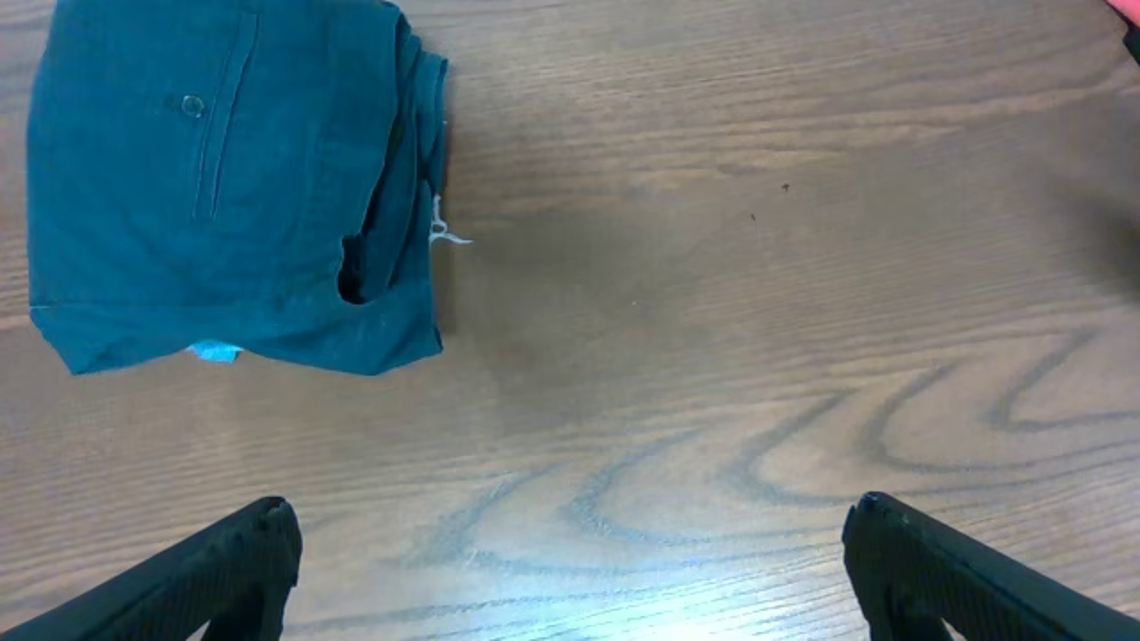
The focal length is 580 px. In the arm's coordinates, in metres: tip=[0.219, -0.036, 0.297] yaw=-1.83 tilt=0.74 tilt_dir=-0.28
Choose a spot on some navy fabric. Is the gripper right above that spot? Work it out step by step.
Navy fabric: at (236, 125)
Spot straight below the gripper: (562, 498)
Gap right in the image ≈ -0.208 m
Gap up in the image ≈ 0.221 m
Image right, in the arm's axes = (cos(yaw), sin(yaw)) = (cos(-1.83), sin(-1.83)) = (-0.256, -0.967)
Image up, in the arm's axes = (-sin(yaw), cos(yaw)) = (0.967, -0.256)
Move = gap right × image right + gap up × image up = -0.208 × (-0.256, -0.967) + 0.221 × (0.967, -0.256) = (0.267, 0.145) m
Goal = tip + move = (0.219, -0.036) + (0.267, 0.145) = (0.486, 0.109) m
Length of the move = √(0.267² + 0.145²) = 0.304 m
Lined up (within 0.02 m)? 0.304 ≥ 0.02, so no
